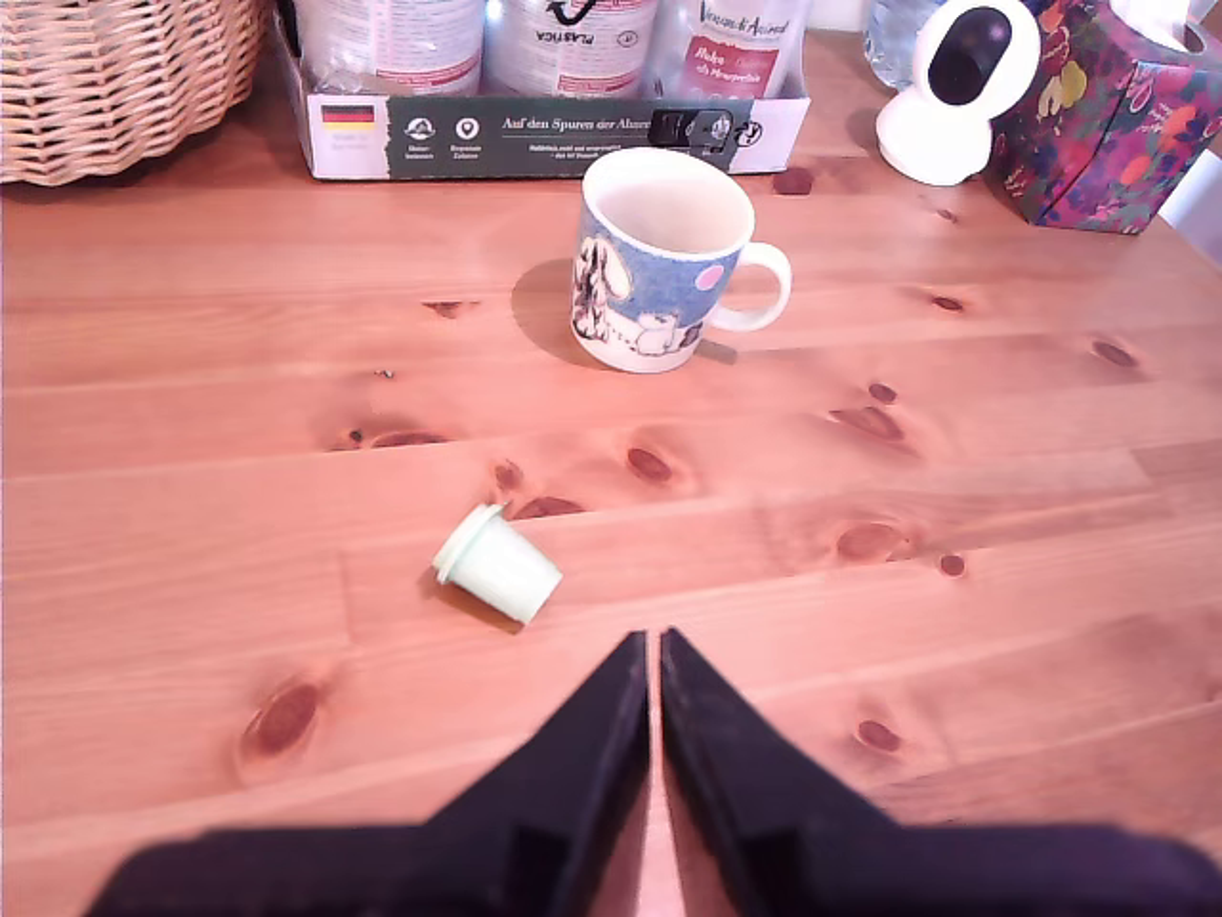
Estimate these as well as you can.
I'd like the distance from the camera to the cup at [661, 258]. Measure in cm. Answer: It's 38.1 cm away.
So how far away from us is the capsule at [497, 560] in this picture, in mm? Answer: The depth is 330 mm.
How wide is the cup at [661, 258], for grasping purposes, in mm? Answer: Approximately 102 mm.
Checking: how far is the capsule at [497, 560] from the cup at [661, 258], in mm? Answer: It's about 152 mm.
